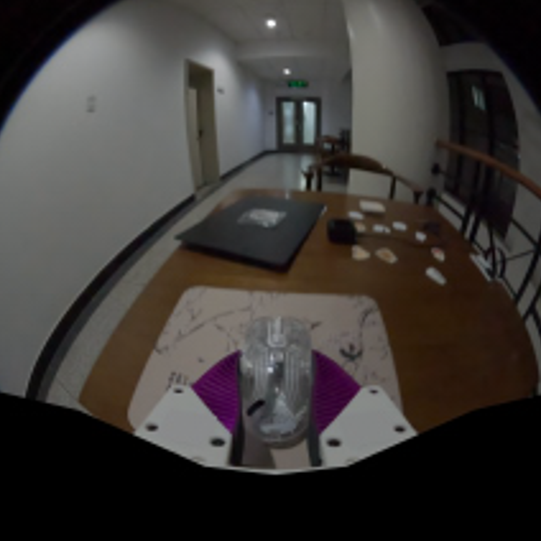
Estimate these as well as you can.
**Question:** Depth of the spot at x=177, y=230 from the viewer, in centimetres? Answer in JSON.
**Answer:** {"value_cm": 225.4}

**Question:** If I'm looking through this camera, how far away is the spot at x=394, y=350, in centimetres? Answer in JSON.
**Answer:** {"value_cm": 21.0}

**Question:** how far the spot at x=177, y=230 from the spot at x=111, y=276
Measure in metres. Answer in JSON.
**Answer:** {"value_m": 0.901}

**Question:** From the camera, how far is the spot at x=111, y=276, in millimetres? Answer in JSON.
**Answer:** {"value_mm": 1616}

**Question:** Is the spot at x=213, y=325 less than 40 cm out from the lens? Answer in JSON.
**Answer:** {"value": true}

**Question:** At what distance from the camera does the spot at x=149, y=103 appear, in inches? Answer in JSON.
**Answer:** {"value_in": 58.2}

